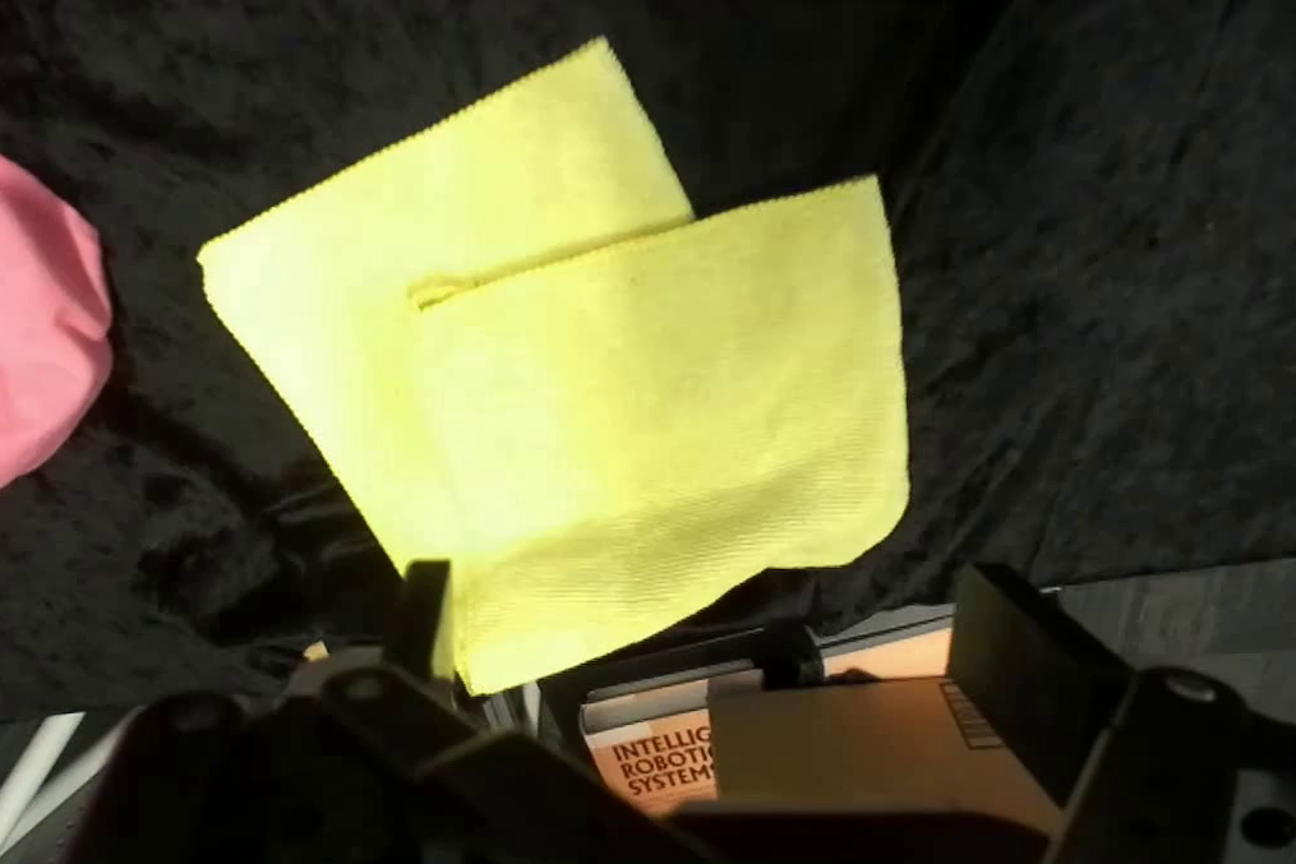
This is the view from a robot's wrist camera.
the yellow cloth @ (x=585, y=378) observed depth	31.5 centimeters.
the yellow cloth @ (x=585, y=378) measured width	20.3 centimeters.
